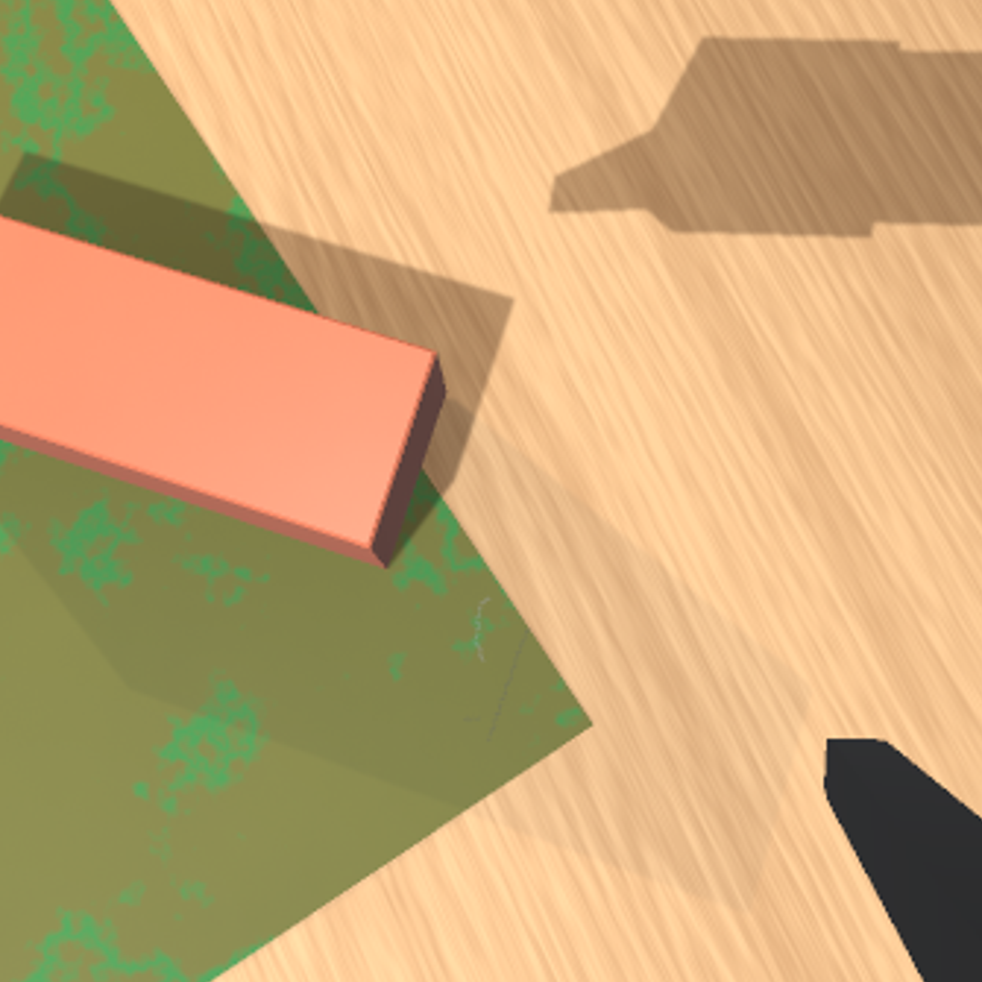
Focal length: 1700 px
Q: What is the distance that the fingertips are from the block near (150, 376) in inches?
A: 7.8 in
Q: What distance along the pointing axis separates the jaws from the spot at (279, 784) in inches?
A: 7.8 in
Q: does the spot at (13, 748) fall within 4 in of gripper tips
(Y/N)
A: N
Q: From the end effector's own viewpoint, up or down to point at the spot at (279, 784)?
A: down
